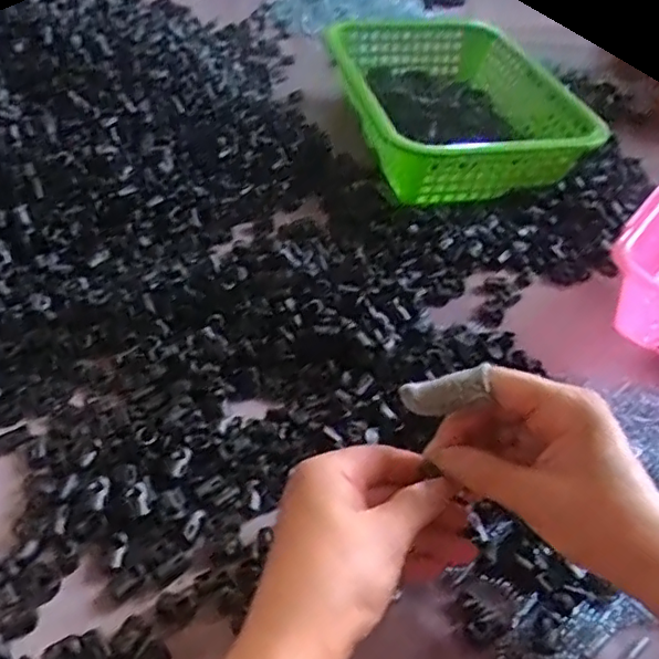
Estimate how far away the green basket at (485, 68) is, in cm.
77.1
